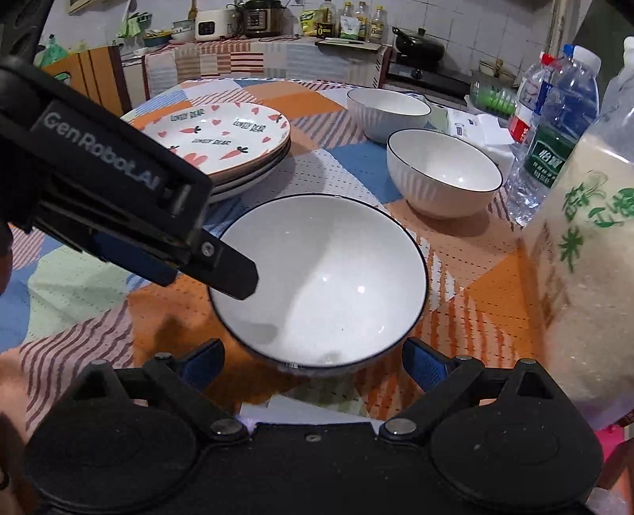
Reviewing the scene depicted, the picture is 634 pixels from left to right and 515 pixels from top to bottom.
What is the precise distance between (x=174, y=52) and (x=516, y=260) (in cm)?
177.8

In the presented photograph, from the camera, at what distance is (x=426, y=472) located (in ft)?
0.143

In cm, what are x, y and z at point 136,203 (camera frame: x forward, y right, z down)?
(6.2, -4.3, -1.8)

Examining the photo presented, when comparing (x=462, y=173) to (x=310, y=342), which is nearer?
(x=310, y=342)

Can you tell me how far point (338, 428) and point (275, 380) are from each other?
0.114 meters

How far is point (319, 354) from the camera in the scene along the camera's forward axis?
0.516 ft

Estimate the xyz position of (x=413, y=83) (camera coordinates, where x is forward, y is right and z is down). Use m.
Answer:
(1.091, 0.467, -0.886)

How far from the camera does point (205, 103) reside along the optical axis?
0.484 m

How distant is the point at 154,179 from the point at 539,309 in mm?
250

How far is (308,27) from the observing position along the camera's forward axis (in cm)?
122.1

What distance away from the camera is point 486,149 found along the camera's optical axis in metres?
0.307

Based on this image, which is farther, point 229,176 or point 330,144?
point 330,144

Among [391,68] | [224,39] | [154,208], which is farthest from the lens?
[224,39]

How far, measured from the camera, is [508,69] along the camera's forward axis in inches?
37.79

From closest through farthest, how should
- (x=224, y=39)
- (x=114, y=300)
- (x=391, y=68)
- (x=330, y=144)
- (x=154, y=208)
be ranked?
(x=154, y=208) → (x=114, y=300) → (x=330, y=144) → (x=391, y=68) → (x=224, y=39)

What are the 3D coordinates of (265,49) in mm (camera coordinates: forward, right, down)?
(1082, -219, -1067)

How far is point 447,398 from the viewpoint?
0.225 feet

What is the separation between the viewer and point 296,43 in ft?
3.396

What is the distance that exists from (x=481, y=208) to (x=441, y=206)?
41 millimetres

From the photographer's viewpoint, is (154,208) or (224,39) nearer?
(154,208)

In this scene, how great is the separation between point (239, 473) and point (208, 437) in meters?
0.013

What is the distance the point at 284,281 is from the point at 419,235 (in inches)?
5.67

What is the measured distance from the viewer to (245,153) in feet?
0.966
